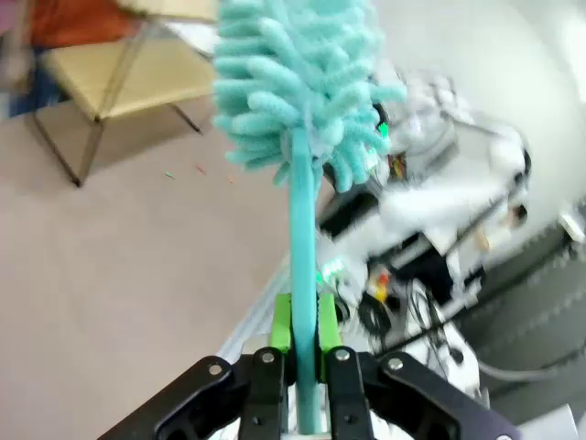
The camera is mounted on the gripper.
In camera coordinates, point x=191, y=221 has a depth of 25.8 in.
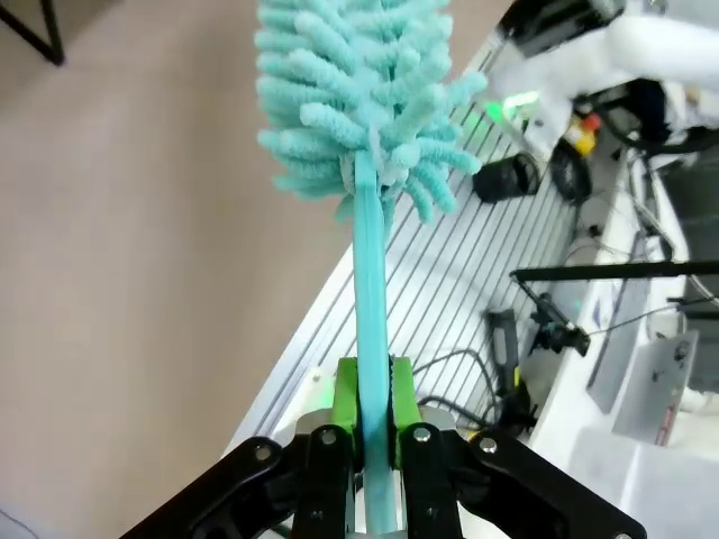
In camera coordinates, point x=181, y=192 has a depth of 14.3 in.
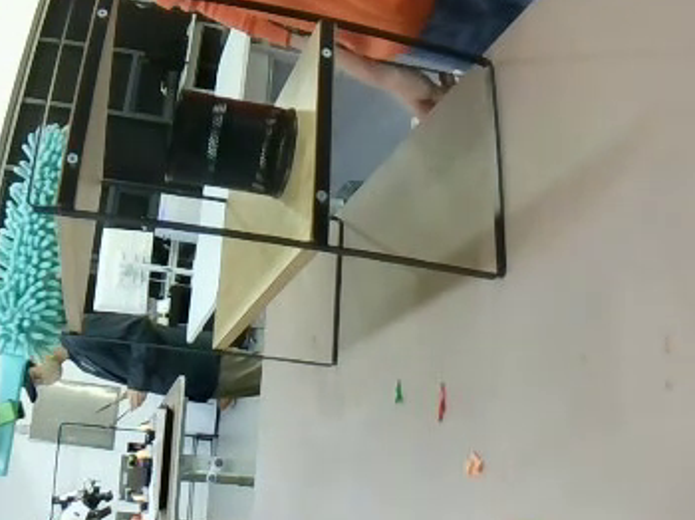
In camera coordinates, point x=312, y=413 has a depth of 37.9 in.
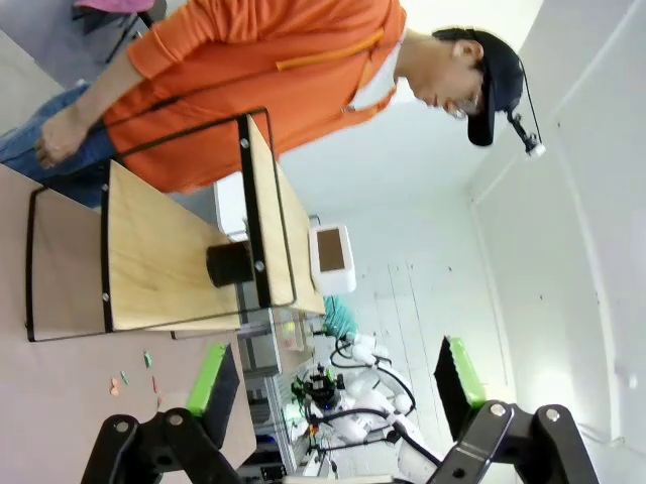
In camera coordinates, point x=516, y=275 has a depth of 118.4 in.
